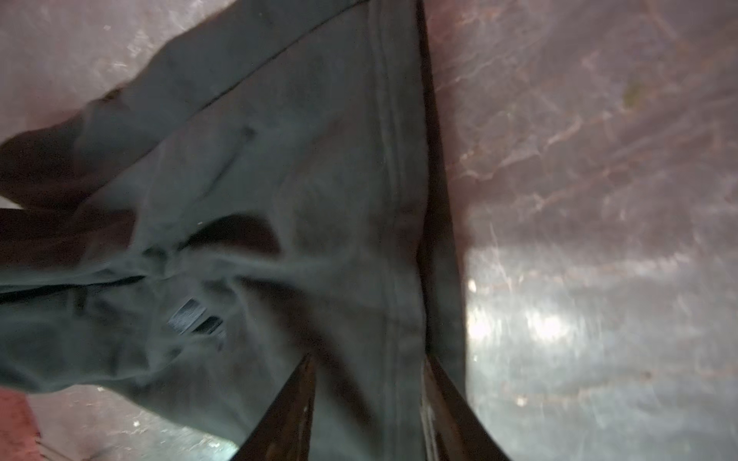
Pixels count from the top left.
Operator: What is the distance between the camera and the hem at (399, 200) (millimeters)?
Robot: 136
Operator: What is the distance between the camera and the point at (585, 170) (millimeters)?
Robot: 111
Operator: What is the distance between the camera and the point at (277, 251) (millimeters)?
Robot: 149
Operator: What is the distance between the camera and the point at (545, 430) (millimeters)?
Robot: 137
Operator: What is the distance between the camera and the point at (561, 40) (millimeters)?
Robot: 106
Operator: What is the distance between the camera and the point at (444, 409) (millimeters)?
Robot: 69
